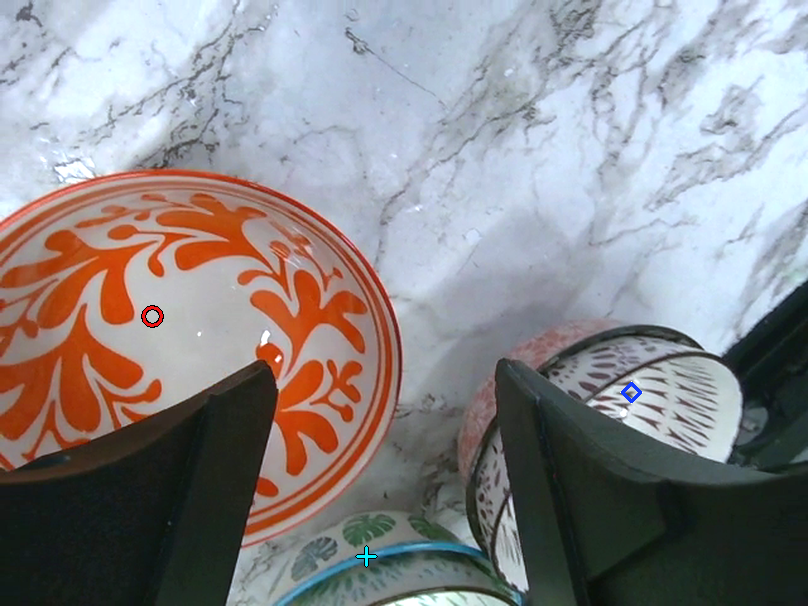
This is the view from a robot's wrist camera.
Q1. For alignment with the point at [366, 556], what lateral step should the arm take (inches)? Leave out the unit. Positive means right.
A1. -0.3

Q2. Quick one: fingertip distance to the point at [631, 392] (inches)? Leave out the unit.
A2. 5.1

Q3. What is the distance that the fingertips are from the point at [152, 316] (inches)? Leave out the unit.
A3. 3.2

